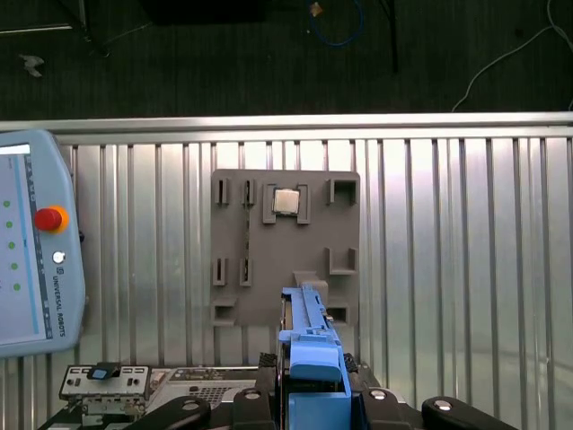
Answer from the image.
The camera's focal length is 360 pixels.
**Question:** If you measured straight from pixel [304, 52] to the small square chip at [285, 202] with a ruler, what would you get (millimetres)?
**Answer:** I'd say 1050 millimetres.

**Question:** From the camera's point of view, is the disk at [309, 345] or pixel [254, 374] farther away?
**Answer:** Pixel [254, 374].

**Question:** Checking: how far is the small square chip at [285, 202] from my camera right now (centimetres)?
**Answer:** 48.5 centimetres.

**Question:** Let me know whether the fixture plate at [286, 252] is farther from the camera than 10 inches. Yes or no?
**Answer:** yes

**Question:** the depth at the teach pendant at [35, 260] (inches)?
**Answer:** 18.2 inches or so.

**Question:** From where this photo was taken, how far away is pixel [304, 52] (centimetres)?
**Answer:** It's about 134.5 centimetres away.

